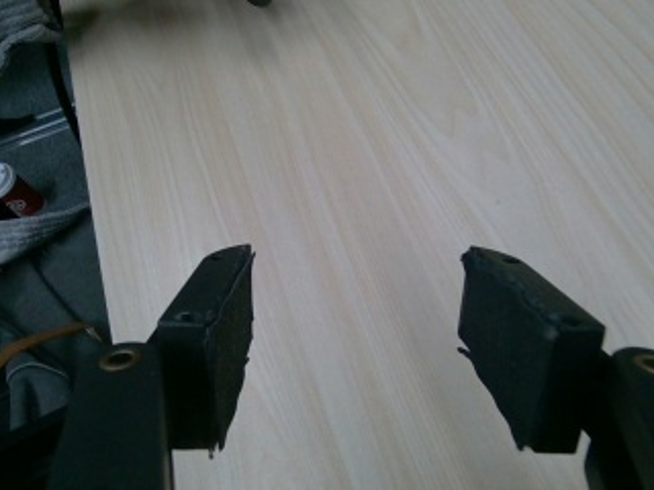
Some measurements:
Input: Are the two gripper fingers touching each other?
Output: No, they're apart.
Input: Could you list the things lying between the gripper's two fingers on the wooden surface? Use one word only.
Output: Nothing
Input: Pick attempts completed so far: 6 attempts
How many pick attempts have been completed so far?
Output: So far, 6 attempts have been completed.
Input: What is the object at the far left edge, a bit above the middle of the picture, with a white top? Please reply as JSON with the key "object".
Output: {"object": "disposable cup with a lid"}
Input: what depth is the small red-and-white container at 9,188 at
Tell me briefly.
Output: 971 mm or so.
